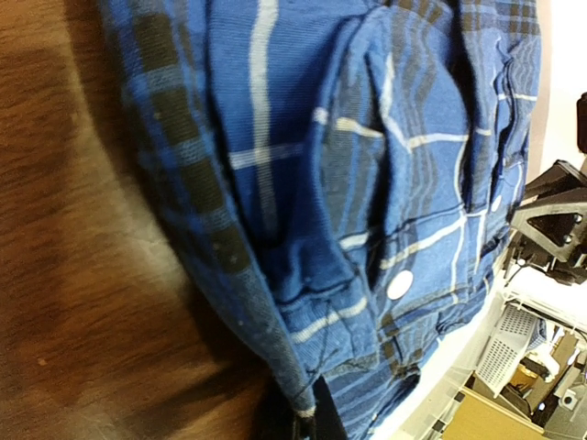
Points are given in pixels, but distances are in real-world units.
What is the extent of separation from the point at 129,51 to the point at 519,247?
21.87 inches

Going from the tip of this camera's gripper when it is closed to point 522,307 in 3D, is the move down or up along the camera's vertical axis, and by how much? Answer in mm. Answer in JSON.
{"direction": "down", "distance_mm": 155}

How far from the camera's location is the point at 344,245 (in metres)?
0.08

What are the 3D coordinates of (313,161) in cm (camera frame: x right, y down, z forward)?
(0.3, -1.4, 6.3)

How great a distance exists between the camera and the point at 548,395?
2.54 metres

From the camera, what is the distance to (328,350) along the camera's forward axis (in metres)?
0.09

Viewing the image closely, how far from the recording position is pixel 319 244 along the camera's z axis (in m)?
0.07

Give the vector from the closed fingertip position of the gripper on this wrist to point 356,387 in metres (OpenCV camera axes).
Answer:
(0.021, 0.011, 0.020)

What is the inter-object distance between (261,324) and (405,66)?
0.08 m

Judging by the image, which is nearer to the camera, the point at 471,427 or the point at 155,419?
the point at 155,419

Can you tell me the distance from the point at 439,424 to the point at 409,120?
0.80 m

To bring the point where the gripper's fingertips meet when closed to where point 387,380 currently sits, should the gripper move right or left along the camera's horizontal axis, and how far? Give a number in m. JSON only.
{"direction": "right", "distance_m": 0.040}

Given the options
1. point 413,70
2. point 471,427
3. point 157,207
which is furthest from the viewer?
point 471,427

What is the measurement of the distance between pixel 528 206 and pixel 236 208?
23.4 centimetres

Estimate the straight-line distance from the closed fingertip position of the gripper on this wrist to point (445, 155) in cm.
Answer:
9.6

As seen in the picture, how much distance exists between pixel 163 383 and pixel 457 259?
13.1 cm

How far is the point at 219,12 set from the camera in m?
0.04

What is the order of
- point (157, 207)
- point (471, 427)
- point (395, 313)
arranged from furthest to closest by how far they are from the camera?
1. point (471, 427)
2. point (395, 313)
3. point (157, 207)

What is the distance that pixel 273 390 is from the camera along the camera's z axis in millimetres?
104

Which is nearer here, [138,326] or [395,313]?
[138,326]

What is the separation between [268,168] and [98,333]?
0.169 ft

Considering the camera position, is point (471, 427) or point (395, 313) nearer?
point (395, 313)

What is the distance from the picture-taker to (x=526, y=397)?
246.4cm

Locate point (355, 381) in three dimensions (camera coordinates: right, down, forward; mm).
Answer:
(21, 60, 111)

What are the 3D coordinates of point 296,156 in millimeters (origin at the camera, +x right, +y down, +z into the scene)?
(-1, -15, 64)

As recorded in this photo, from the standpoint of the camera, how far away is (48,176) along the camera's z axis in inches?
1.59

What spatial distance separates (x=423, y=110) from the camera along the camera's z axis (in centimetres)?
8.6
